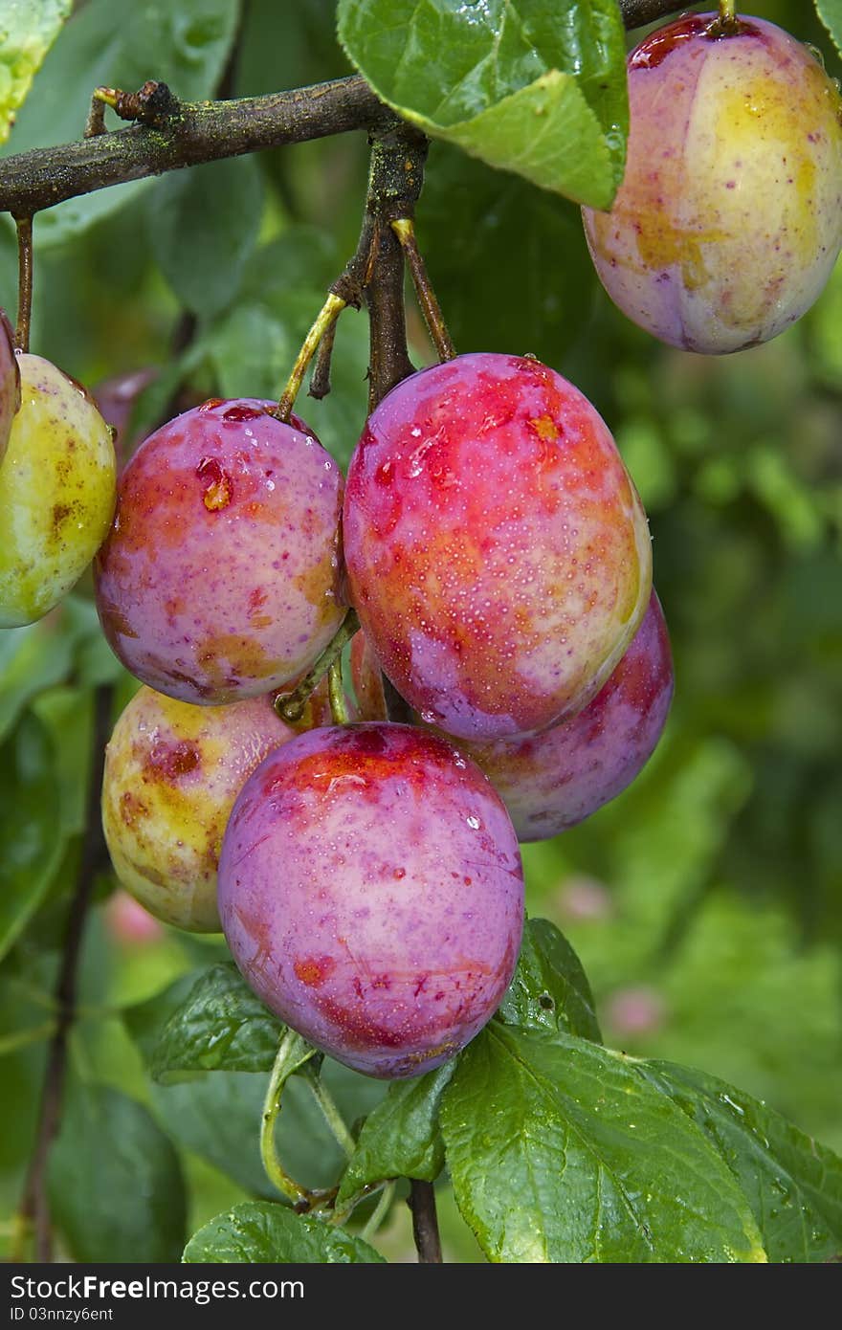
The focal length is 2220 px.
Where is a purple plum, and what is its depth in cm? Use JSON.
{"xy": [372, 896], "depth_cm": 29.1}
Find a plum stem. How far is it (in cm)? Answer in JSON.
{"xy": [272, 1111], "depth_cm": 32.4}
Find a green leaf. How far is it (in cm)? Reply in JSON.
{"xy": [584, 1160], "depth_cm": 30.7}
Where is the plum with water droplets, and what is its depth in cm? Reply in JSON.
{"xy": [495, 545], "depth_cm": 28.9}
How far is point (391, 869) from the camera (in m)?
0.29
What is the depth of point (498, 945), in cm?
29.9
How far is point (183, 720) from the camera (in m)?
0.34
